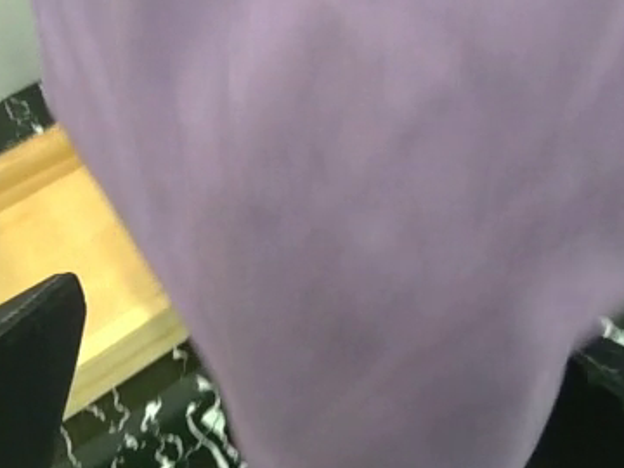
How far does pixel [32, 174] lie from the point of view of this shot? Roughly 60.5 cm from the viewpoint.
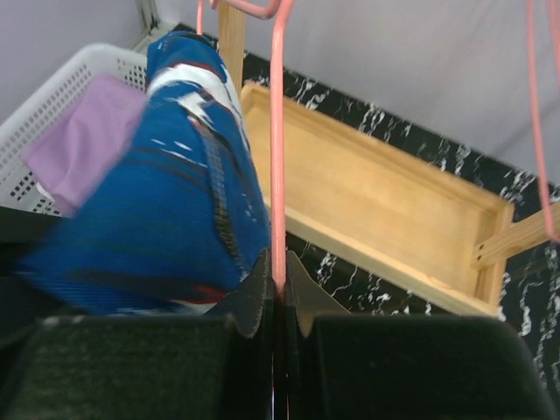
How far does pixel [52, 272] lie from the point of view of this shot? Roughly 9.9 cm from the viewpoint.
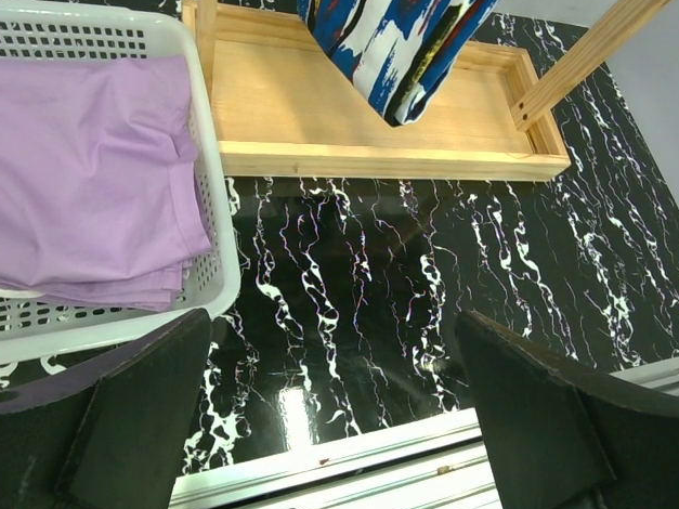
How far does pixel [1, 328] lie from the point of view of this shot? Roughly 40.3 cm from the viewpoint.
